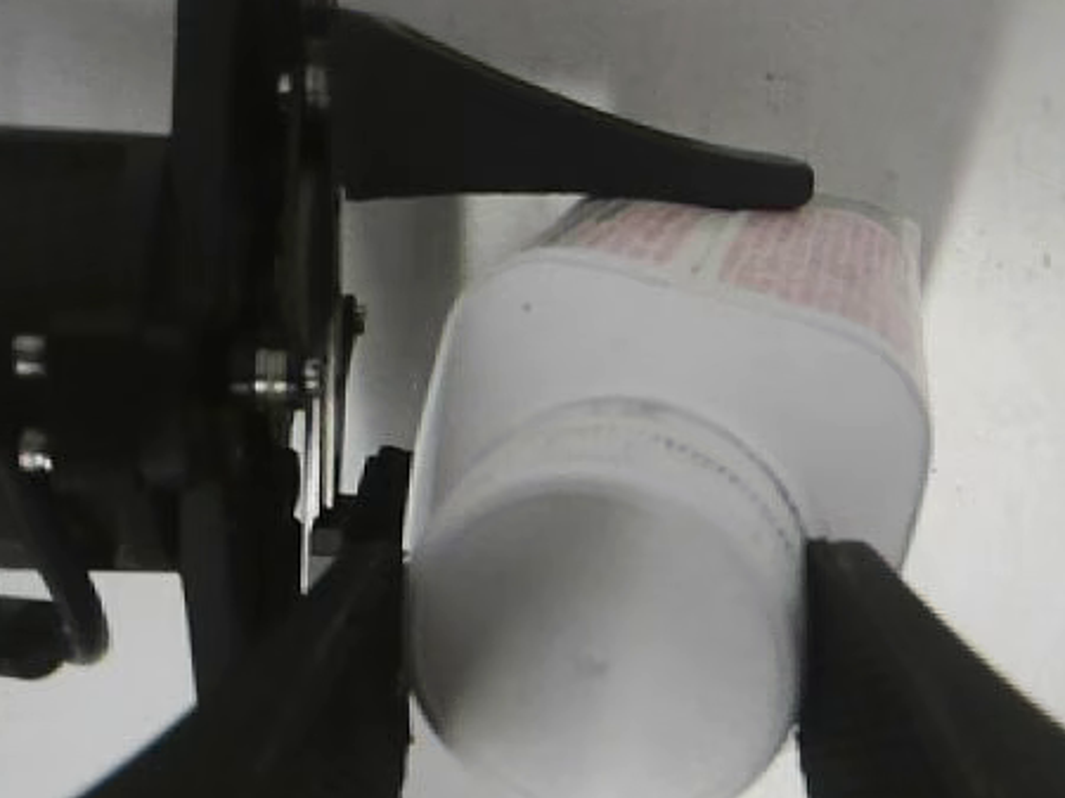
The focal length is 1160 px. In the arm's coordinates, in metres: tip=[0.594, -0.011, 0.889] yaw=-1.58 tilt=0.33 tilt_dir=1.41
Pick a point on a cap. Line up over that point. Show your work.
Cap: at (597, 642)
Where the gripper would land: (609, 631)
Error right in the image ≈ 0.002 m
Error up in the image ≈ 0.005 m
Image right, in the arm's axes = (cos(yaw), sin(yaw)) = (cos(-1.58), sin(-1.58)) = (-0.009, -1.000)
Image up, in the arm's axes = (-sin(yaw), cos(yaw)) = (1.000, -0.009)
Move = error right × image right + error up × image up = 0.002 × (-0.009, -1.000) + 0.005 × (1.000, -0.009) = (0.005, -0.002) m
Target = tip + move = (0.594, -0.011) + (0.005, -0.002) = (0.599, -0.013) m
Distance to move = √(0.005² + (-0.002)²) = 0.005 m
Lined up to begin with (within 0.02 m)? 0.005 < 0.02, so yes
